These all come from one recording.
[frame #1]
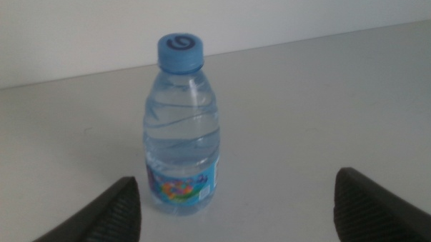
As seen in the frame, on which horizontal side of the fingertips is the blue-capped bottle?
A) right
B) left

B

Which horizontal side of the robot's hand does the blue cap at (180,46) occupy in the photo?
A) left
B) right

A

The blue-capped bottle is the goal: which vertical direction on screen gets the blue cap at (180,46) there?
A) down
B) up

A

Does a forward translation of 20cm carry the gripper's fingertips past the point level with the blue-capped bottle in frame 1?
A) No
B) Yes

B

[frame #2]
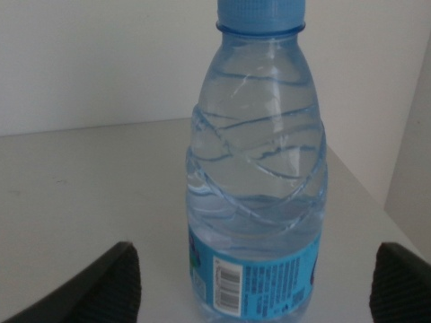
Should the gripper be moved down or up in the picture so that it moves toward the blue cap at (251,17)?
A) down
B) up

B

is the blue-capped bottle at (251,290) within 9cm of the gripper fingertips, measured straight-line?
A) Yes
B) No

A

